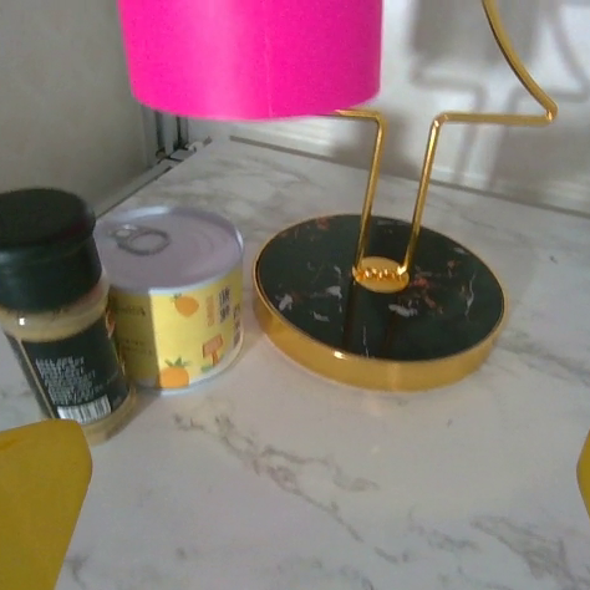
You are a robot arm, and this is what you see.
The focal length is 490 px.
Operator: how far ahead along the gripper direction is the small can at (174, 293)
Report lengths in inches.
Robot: 4.4 in.
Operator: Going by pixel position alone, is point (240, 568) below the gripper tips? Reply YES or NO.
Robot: YES.
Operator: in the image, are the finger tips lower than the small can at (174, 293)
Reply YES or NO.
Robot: YES.
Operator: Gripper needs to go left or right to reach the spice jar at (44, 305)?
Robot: Left.
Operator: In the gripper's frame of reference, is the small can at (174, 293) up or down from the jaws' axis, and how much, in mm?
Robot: Down 28 mm.
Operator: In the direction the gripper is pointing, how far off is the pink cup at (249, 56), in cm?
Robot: 7.5 cm.
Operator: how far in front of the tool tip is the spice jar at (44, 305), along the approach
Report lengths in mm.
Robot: 69 mm.
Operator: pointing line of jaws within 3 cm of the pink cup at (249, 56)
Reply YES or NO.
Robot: NO.
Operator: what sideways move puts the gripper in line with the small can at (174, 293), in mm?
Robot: Left 68 mm.
